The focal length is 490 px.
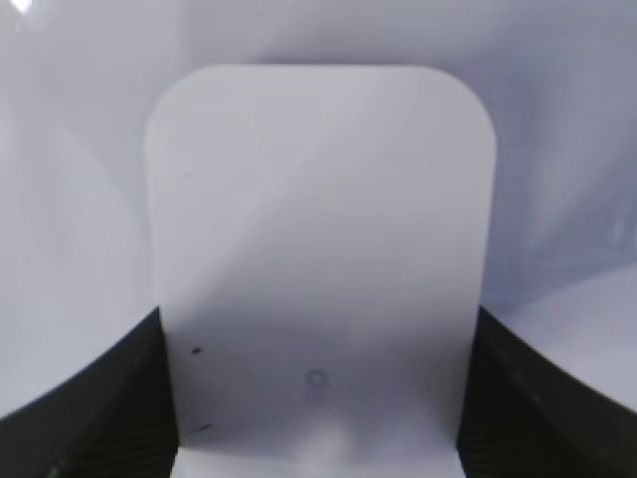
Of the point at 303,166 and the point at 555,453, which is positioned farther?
the point at 303,166

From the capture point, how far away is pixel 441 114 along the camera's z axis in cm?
8.9

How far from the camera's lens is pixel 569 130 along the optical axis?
116 millimetres

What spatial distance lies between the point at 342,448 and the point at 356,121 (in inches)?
2.82

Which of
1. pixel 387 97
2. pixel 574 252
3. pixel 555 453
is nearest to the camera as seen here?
pixel 555 453

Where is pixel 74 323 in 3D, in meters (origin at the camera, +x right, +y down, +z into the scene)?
(-0.077, 0.032, 0.154)

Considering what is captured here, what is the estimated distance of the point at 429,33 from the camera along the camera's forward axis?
0.358 ft

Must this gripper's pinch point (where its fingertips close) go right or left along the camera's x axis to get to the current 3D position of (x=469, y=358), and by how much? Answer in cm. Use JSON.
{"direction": "right", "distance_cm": 3.1}

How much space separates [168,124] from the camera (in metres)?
0.09

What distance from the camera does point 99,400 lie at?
0.245ft

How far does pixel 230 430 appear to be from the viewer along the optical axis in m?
0.11

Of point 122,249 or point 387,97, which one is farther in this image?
point 122,249

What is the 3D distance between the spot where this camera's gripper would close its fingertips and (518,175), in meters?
0.06

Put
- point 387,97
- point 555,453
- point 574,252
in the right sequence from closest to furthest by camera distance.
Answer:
point 555,453
point 387,97
point 574,252

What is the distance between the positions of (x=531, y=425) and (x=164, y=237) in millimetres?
72

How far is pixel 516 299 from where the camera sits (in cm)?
13.7

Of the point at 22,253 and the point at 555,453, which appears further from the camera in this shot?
the point at 22,253

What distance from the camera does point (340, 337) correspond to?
0.10m

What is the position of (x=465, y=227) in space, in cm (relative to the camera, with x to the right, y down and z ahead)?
(2.8, 0.1, 9.4)

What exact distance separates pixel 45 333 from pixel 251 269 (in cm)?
9.9

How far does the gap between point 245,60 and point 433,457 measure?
10.0cm

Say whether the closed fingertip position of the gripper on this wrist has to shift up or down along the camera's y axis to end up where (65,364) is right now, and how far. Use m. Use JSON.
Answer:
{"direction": "down", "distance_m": 0.022}

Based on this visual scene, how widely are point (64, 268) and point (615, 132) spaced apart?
15.2 cm

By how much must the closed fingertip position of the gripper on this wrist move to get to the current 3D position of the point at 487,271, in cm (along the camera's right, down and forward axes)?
(4.7, -1.2, 1.3)

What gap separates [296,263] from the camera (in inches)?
3.84

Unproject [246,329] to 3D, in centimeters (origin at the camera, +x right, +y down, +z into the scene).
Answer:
(-1.5, 2.2, 10.1)

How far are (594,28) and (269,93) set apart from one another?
73 millimetres
